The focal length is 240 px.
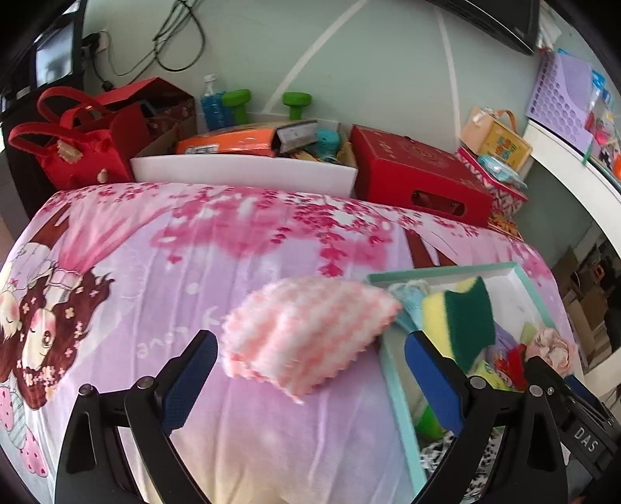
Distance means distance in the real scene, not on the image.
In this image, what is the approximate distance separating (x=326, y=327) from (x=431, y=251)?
228mm

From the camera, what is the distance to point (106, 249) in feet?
0.719

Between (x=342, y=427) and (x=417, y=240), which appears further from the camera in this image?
(x=417, y=240)

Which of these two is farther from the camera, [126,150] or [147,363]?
[126,150]

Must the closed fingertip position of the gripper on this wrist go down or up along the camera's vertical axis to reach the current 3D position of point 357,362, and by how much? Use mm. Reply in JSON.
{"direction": "down", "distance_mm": 47}

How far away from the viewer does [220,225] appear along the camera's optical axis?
0.897 ft

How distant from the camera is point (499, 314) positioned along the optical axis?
0.240m

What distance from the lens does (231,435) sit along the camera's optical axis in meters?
0.135

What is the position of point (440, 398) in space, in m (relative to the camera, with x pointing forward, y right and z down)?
(0.069, 0.049, 0.049)

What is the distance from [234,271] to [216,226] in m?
0.075

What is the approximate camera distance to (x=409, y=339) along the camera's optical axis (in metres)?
0.104

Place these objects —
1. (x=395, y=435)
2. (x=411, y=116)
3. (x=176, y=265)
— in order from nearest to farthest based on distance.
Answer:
(x=395, y=435), (x=176, y=265), (x=411, y=116)

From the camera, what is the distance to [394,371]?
0.530 ft

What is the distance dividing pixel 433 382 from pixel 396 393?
100 mm

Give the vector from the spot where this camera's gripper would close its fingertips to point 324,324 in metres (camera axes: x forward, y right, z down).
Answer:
(0.021, 0.010, 0.002)

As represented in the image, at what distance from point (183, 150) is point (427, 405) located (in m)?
0.531

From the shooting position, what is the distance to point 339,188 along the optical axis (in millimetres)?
369

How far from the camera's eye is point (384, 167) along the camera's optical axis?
0.394 m

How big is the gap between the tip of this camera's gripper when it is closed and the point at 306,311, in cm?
2.4

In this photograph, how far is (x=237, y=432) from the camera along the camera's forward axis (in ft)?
0.452

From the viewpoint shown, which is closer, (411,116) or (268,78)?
(268,78)

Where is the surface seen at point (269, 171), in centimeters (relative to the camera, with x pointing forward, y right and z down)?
(34.7, -6.1, -14.8)

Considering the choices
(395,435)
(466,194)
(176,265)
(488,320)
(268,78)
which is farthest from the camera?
(268,78)

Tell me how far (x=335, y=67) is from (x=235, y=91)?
0.835ft

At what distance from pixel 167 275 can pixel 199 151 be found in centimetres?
26.9

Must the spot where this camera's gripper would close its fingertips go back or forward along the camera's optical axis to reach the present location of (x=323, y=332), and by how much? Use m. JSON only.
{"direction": "forward", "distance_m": 0.019}

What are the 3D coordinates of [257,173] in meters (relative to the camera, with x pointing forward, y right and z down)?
(0.348, -0.080, -0.146)
